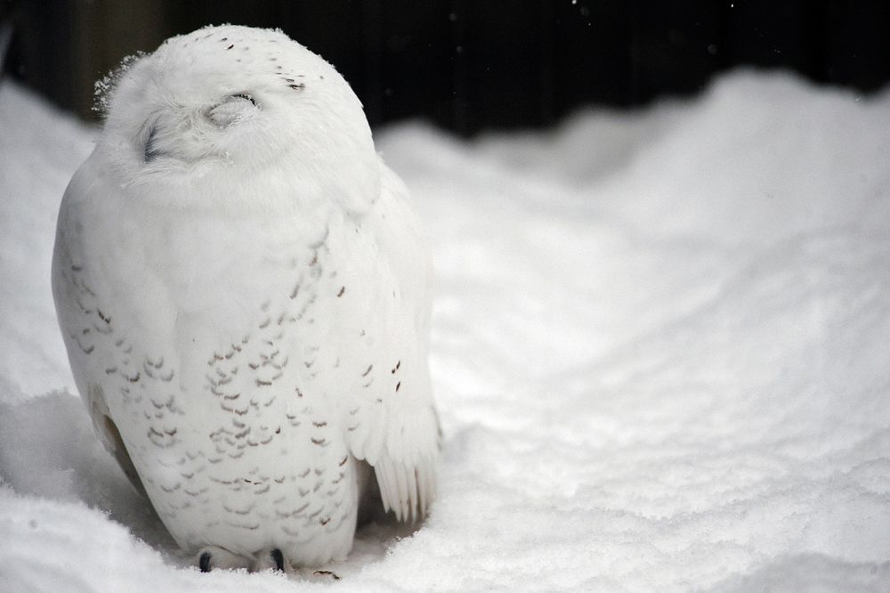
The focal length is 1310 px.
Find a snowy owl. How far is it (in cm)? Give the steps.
Position in the image: (248, 302)
Edges: (199, 30), (302, 564)
Span in pixels = √((302 − 199)² + (564 − 30)²) = 544 px
Real span ≈ 45.0 cm
Distance = focal length × real span / span in pixels = 1310 × 45.0 / 544 = 108.4 cm
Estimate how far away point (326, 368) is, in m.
1.107
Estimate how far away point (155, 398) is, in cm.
109.2
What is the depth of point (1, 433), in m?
1.167
